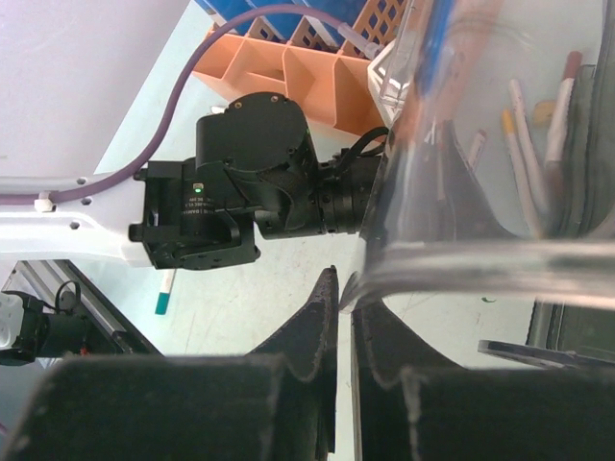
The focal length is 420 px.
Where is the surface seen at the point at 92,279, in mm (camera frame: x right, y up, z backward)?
(-350, -81, -716)

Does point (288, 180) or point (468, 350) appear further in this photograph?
point (468, 350)

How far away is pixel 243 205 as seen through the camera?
0.908ft

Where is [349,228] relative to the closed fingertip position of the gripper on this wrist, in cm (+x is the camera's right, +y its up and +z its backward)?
(1.7, 1.9, -15.1)

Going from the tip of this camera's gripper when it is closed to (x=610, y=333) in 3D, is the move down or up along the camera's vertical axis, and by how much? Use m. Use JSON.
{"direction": "down", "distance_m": 0.064}

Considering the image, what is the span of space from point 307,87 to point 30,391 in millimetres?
646

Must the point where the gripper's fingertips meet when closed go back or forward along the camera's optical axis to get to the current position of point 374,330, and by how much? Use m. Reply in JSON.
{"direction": "back", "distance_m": 0.060}

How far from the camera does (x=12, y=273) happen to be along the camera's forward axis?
0.867 meters

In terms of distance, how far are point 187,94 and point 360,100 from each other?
1.218 feet

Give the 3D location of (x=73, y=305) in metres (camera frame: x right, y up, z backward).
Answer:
(-0.370, -0.120, -0.696)

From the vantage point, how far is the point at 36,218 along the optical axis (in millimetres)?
288

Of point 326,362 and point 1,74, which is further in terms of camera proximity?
point 1,74

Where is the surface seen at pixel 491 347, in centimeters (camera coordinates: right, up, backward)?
(16.1, -10.2, -34.7)

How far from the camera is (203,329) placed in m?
0.544

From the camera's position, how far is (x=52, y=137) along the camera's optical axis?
82.9cm

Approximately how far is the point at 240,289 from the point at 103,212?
0.844 feet

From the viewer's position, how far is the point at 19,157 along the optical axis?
80.5 cm

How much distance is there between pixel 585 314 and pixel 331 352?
324 millimetres

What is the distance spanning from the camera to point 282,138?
243mm

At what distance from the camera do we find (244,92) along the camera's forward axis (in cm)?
55.8

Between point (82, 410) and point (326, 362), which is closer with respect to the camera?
point (82, 410)

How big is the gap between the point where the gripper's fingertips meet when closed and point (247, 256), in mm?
184

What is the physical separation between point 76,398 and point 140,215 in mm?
280

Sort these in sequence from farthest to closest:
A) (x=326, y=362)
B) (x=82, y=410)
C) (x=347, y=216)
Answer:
1. (x=347, y=216)
2. (x=326, y=362)
3. (x=82, y=410)

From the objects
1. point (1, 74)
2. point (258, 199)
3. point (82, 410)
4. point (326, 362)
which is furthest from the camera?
point (1, 74)

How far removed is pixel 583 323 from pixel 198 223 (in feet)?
1.009

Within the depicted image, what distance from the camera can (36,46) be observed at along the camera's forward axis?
760 mm
